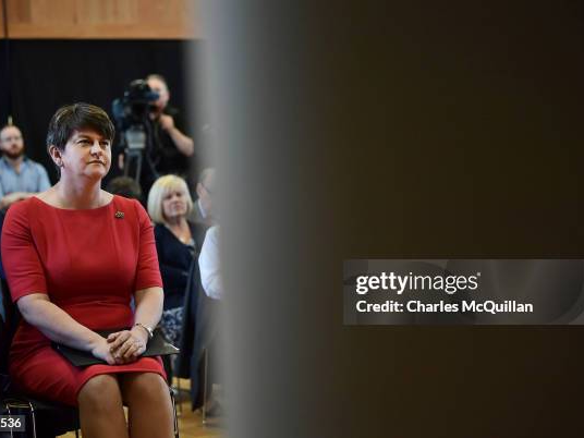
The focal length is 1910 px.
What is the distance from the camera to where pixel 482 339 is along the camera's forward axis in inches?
72.5

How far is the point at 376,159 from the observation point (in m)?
1.71

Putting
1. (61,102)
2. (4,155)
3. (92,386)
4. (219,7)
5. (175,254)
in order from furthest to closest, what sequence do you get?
1. (61,102)
2. (4,155)
3. (175,254)
4. (92,386)
5. (219,7)

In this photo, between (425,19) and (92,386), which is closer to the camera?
(425,19)

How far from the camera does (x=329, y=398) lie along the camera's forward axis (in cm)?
171

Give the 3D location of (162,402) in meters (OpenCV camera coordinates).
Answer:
(-0.35, 0.49, 5.10)

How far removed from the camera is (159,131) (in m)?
12.5

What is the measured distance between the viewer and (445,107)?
5.78 ft

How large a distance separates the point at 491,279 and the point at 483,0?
0.28 metres

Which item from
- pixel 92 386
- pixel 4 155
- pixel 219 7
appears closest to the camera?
pixel 219 7

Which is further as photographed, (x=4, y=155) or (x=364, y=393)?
(x=4, y=155)

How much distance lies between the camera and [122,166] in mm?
12682

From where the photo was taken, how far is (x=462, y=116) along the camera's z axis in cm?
176

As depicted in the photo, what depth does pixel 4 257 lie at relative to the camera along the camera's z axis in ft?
17.7

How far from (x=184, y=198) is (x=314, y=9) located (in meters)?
8.11

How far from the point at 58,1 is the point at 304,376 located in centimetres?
1501

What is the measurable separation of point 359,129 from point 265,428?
0.28m

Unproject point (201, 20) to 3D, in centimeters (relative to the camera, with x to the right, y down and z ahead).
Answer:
(-8, -17, 162)

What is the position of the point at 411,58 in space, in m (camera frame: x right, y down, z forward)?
(0.11, -0.15, 1.74)

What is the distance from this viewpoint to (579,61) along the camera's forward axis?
5.89ft

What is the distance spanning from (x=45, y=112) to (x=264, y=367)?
49.0ft

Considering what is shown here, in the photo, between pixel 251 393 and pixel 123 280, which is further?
pixel 123 280

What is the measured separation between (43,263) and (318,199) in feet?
12.5
